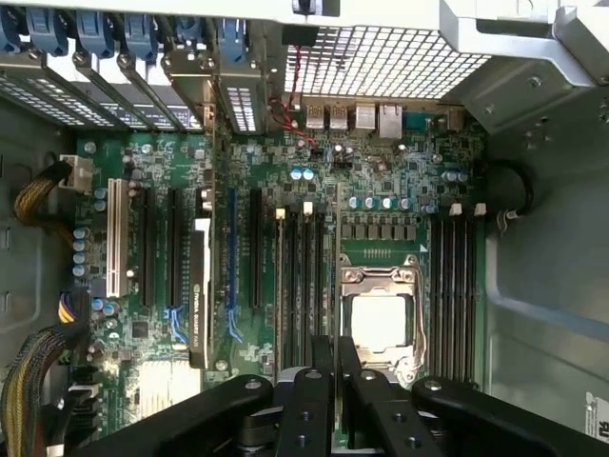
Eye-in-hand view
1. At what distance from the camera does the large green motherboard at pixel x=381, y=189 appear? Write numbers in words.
Thirty centimetres.
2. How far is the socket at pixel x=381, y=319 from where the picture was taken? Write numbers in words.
Twenty-nine centimetres.
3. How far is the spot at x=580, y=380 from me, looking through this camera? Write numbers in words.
Twenty-one centimetres.
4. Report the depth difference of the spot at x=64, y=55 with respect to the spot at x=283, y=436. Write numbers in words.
Ten centimetres.
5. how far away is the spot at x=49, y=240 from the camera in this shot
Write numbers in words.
Twenty-six centimetres.
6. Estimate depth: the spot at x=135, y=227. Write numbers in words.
Twenty-eight centimetres.
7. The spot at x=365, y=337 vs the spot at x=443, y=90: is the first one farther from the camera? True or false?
True.
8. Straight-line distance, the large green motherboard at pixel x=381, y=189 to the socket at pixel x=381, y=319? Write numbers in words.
Ten centimetres.
